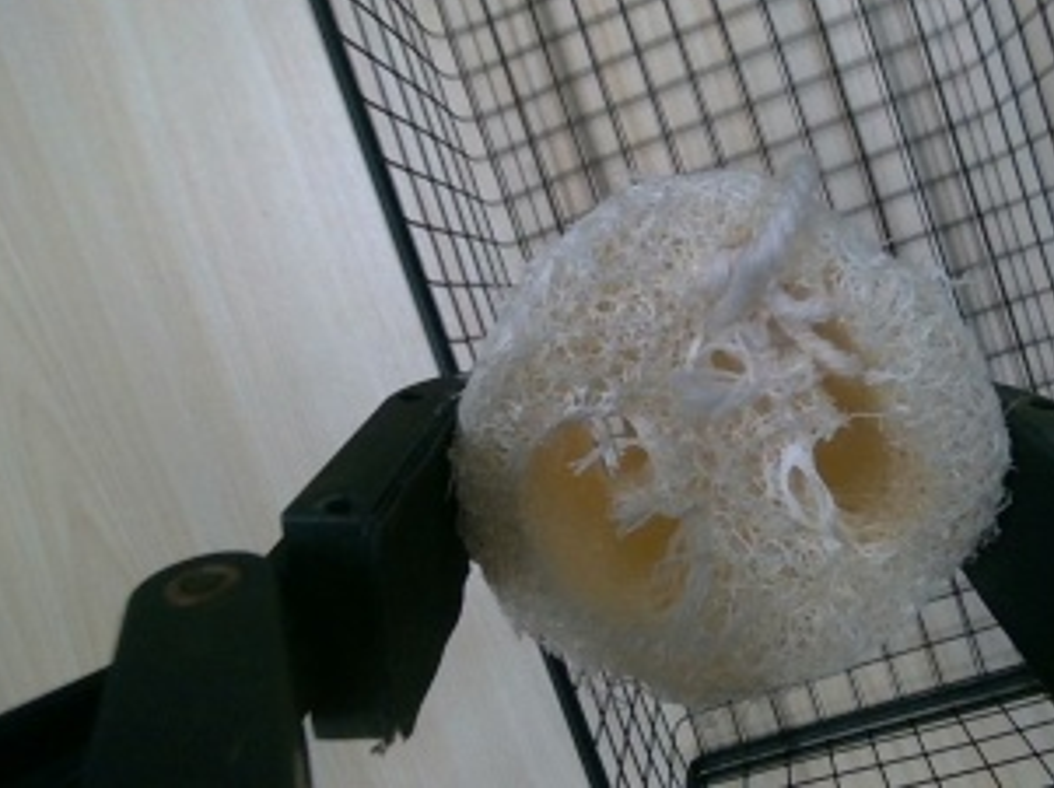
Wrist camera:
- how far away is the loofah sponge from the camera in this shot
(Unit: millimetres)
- 69 mm
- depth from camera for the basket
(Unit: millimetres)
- 225 mm
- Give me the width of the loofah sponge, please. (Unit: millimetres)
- 48 mm
